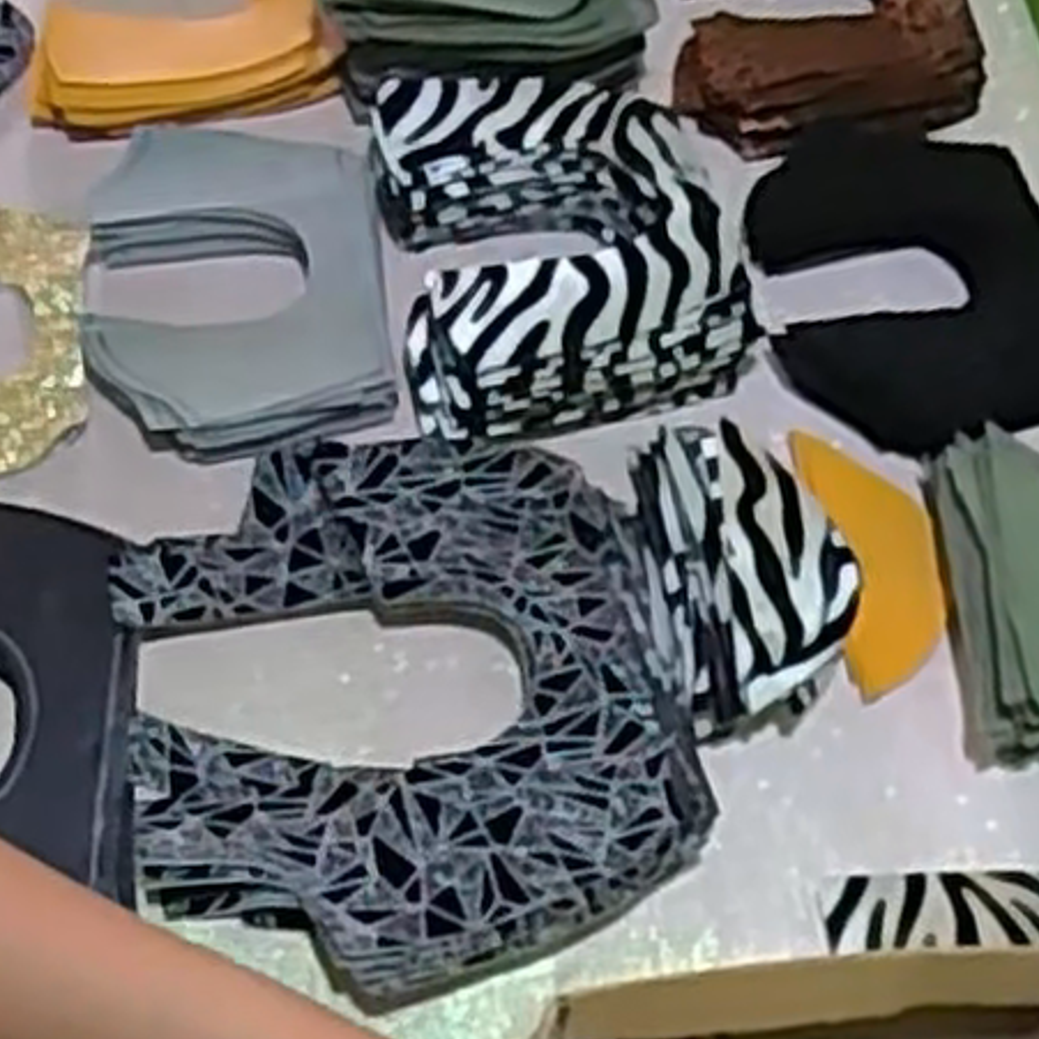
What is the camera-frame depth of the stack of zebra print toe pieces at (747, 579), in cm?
62.8
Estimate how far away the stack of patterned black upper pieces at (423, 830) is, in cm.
59.4
